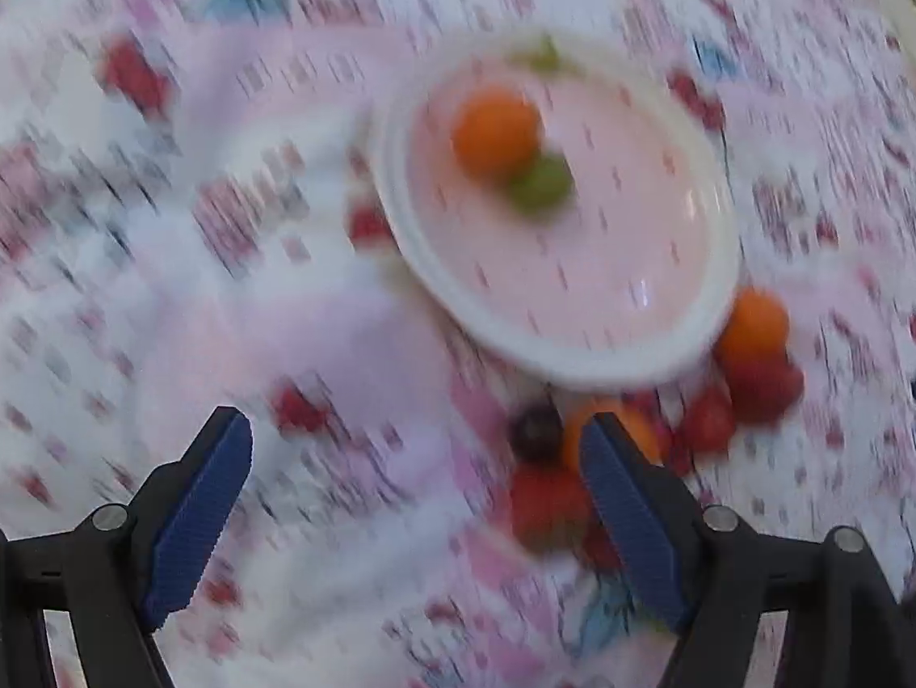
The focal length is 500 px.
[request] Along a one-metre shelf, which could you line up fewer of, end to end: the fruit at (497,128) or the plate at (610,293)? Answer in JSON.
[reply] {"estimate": "the plate"}
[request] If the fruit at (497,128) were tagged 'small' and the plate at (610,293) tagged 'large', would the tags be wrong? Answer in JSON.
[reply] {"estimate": "no"}
